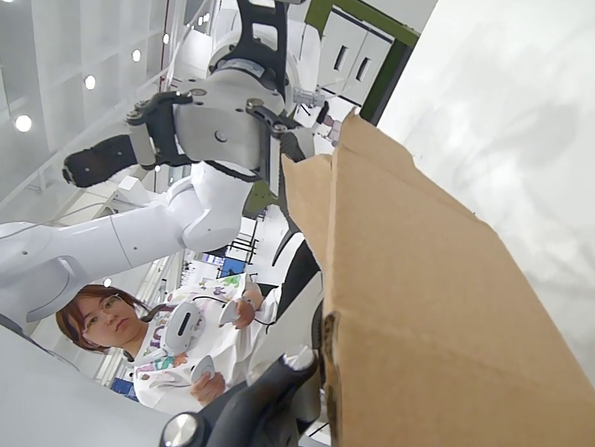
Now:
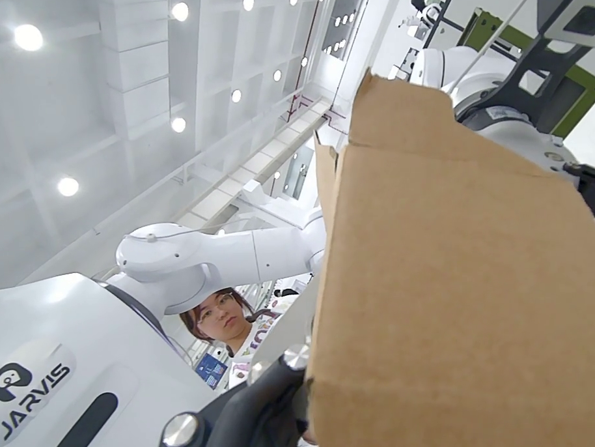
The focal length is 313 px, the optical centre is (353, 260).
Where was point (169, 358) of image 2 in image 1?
[37, 358]
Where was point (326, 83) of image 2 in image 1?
[196, 61]
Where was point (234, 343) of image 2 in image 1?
[131, 346]
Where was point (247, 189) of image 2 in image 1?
[124, 187]
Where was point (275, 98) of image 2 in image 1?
[138, 80]
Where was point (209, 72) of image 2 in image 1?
[51, 58]
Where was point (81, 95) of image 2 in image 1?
out of view
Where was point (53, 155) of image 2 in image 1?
out of view
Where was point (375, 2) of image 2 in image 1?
out of view
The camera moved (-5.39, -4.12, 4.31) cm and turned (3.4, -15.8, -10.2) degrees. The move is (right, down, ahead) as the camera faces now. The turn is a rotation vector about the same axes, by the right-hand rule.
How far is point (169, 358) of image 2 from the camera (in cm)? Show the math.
Same point in image 1: (37, 358)
Lens distortion: too large to triangulate
Estimated depth ≈ 37.3 cm
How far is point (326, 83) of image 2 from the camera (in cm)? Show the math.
Same point in image 1: (196, 61)
Lens distortion: small
Corrected for the turn = (196, 61) rotated by (-3.4, 15.8, 10.2) degrees = (327, 85)
Parallax in y = 85 − 83 = 2 px, too small to triangulate
Estimated depth ≈ 595.1 cm
